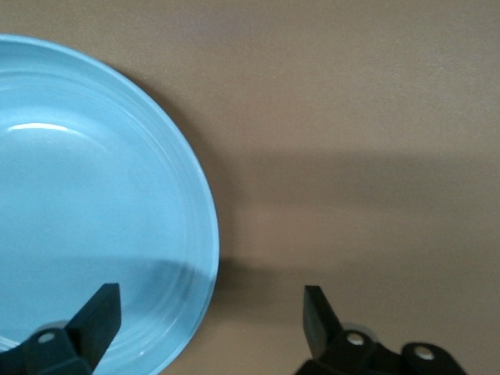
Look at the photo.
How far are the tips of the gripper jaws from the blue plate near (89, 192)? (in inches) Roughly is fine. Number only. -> 3
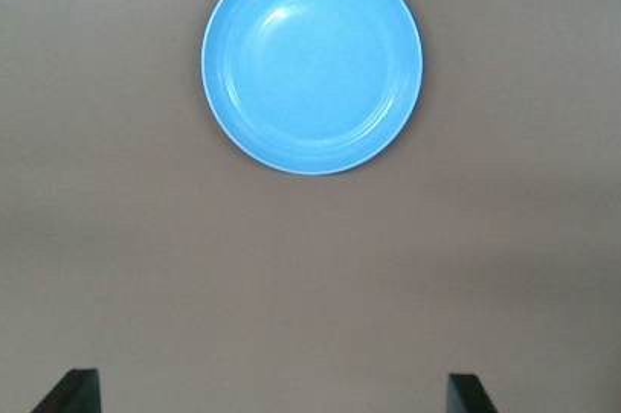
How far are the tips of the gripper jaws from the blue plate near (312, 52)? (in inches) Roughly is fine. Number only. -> 16
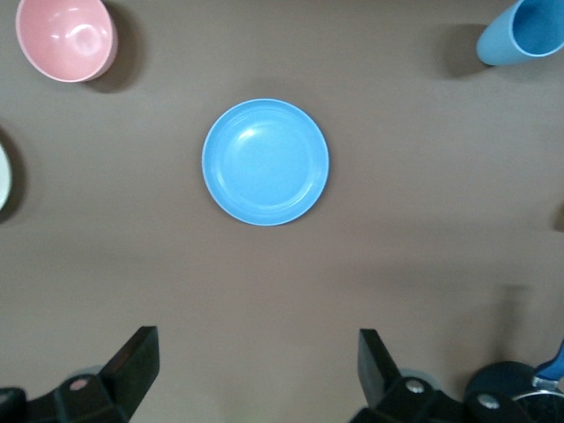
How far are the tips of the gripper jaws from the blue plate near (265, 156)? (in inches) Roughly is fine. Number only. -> 16
